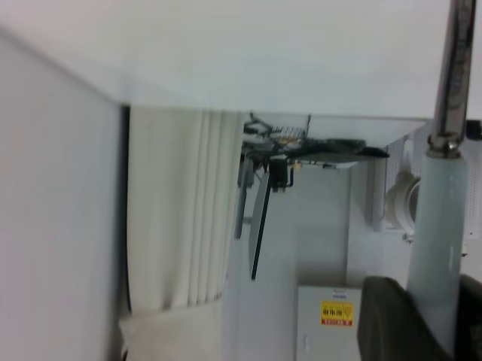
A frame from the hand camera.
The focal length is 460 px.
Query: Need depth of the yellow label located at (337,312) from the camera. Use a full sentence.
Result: The range from the camera to the yellow label located at (337,312) is 239.5 centimetres.
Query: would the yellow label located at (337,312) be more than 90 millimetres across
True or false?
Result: true
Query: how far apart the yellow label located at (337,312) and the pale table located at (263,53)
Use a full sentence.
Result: A string stretched from the yellow label located at (337,312) to the pale table located at (263,53) would measure 218.3 centimetres.
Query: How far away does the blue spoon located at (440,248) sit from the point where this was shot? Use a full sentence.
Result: The distance between the lens and the blue spoon located at (440,248) is 11.3 centimetres.
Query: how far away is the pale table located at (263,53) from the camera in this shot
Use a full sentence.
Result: The range from the camera to the pale table located at (263,53) is 42.0 centimetres.
